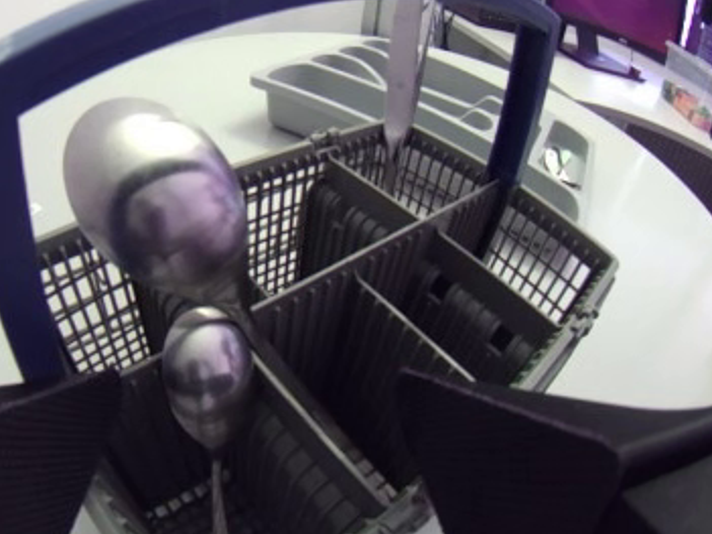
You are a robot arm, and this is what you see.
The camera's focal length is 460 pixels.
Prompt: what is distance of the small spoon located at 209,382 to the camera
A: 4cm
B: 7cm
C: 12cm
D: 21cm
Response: C

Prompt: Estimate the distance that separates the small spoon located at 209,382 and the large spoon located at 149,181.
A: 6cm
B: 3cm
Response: A

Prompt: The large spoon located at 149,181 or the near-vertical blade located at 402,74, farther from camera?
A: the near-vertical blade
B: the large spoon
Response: A

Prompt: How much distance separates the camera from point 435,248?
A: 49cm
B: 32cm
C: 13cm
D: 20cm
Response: D

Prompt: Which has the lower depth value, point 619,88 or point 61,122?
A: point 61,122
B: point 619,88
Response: A

